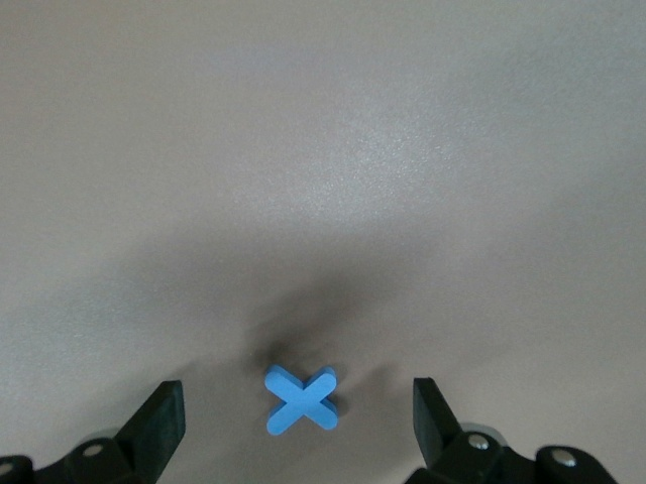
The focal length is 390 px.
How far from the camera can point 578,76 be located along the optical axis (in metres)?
0.170

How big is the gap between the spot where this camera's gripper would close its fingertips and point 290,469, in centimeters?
4.7

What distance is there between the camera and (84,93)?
0.544 feet

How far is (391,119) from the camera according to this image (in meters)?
0.169

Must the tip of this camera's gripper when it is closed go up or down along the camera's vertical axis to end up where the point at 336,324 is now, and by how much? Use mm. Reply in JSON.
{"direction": "up", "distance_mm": 24}

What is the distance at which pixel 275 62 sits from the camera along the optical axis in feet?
0.547

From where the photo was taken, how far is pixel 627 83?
0.558 feet

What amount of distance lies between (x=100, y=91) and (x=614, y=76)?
8.79 inches

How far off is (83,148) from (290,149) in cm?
8.9

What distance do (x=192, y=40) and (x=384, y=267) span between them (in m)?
0.128

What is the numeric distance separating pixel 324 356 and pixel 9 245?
14.7 centimetres

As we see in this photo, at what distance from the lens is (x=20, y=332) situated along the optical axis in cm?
17.2

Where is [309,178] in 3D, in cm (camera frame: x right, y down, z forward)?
(-0.7, -2.8, 17.0)

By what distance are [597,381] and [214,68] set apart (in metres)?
0.222

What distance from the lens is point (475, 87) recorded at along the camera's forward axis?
16.9 centimetres

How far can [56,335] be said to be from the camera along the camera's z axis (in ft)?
0.565

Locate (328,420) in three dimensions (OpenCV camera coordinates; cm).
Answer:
(0.1, 7.8, 17.0)

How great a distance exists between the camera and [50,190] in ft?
0.551

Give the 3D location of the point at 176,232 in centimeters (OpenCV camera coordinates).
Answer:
(-6.5, -0.5, 17.0)

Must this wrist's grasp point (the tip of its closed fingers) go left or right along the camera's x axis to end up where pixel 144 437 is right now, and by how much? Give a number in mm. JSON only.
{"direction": "left", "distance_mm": 43}

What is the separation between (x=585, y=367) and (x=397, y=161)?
0.421 ft

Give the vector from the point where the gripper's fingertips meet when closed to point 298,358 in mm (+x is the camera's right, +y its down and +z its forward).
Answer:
(-1, -8, 11)
